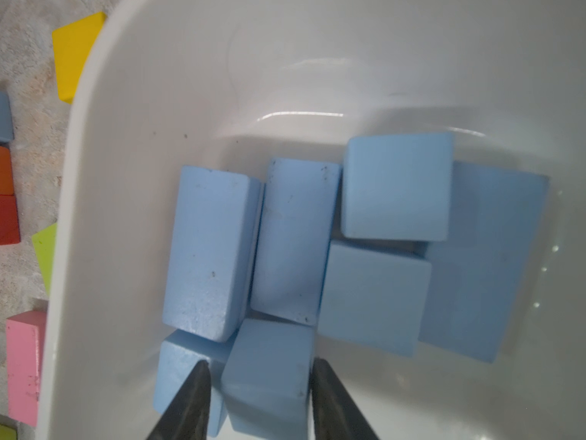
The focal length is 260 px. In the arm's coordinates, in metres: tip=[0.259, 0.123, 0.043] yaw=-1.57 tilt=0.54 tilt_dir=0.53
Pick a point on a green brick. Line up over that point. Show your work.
Green brick: at (43, 239)
Where the gripper would land: (262, 371)
Error right in the picture ≈ -0.138 m
Error up in the picture ≈ 0.041 m
Picture right, in the arm's axes = (cos(yaw), sin(yaw)) = (cos(-1.57), sin(-1.57)) = (0.001, -1.000)
Picture up, in the arm's axes = (-sin(yaw), cos(yaw)) = (1.000, 0.001)
Move = error right * picture right + error up * picture up = -0.138 * (0.001, -1.000) + 0.041 * (1.000, 0.001) = (0.041, 0.138) m
New position = tip + move = (0.259, 0.123) + (0.041, 0.138) = (0.300, 0.261) m
Length of the move = sqrt(0.041^2 + 0.138^2) = 0.144 m
Lined up already (within 0.02 m)? 0.144 >= 0.02, so no
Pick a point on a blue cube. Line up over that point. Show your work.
Blue cube: at (397, 169)
Where the gripper would land: (262, 371)
Error right in the picture ≈ 0.044 m
Error up in the picture ≈ 0.067 m
Picture right, in the arm's axes = (cos(yaw), sin(yaw)) = (cos(-1.57), sin(-1.57)) = (0.001, -1.000)
Picture up, in the arm's axes = (-sin(yaw), cos(yaw)) = (1.000, 0.001)
Move = error right * picture right + error up * picture up = 0.044 * (0.001, -1.000) + 0.067 * (1.000, 0.001) = (0.067, -0.044) m
New position = tip + move = (0.259, 0.123) + (0.067, -0.044) = (0.326, 0.079) m
Length of the move = sqrt(0.067^2 + (-0.044)^2) = 0.080 m
Lined up already (within 0.02 m)? 0.080 >= 0.02, so no
